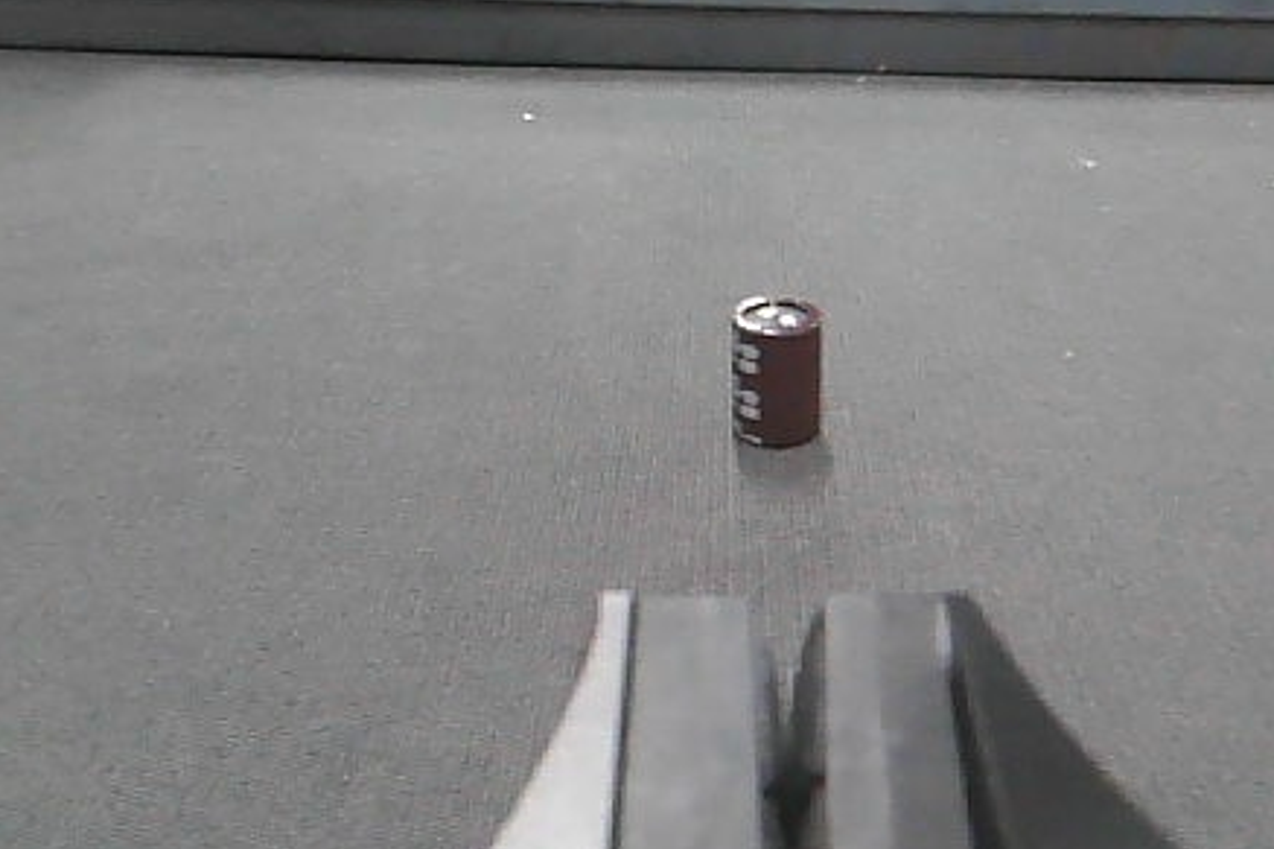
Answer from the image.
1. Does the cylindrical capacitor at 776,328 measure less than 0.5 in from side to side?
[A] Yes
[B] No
[B] No
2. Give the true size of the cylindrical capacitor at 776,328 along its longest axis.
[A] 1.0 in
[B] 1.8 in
[B] 1.8 in
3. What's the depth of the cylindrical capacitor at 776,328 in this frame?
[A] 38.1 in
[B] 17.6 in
[B] 17.6 in
